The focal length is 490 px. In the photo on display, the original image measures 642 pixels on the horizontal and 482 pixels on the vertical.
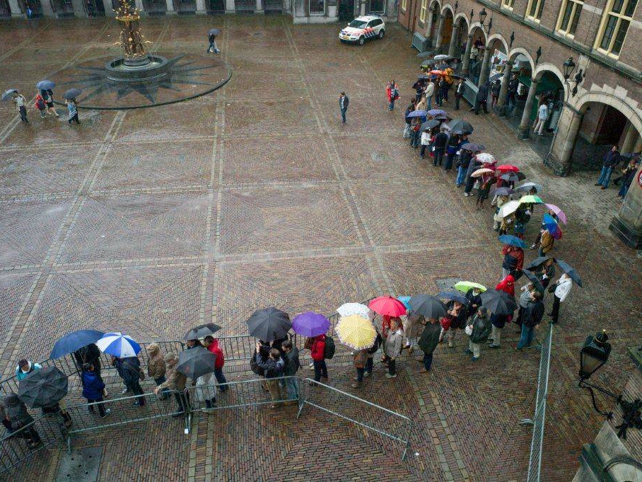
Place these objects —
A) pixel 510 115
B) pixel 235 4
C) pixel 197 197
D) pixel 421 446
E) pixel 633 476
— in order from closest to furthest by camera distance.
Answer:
1. pixel 633 476
2. pixel 421 446
3. pixel 197 197
4. pixel 510 115
5. pixel 235 4

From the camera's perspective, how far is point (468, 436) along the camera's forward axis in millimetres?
8929

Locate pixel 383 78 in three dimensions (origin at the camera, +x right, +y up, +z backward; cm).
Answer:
(350, 909, -2710)

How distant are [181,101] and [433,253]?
15.8 metres

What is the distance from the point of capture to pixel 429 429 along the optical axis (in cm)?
907

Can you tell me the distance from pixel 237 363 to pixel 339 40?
95.1 feet

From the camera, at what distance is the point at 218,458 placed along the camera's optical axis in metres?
8.56

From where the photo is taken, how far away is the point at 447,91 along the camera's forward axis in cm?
2342

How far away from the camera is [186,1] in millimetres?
40818

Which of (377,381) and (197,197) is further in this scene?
(197,197)

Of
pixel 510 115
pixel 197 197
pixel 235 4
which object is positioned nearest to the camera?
pixel 197 197

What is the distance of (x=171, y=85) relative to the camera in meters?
25.5

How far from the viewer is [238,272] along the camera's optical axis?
13053 mm

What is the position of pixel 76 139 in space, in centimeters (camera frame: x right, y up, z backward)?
(-1009, 418, -2011)

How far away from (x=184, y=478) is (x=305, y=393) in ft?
8.83

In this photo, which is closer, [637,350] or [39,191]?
[637,350]

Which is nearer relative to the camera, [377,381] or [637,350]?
[637,350]

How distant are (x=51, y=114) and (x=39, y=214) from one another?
894cm

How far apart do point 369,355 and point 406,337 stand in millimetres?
1048

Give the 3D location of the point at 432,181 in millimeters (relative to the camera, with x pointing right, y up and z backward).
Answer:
(3971, 2117, -17273)

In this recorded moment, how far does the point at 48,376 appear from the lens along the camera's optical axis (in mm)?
8105

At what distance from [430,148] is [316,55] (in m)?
15.2

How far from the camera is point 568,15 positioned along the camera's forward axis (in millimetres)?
17167
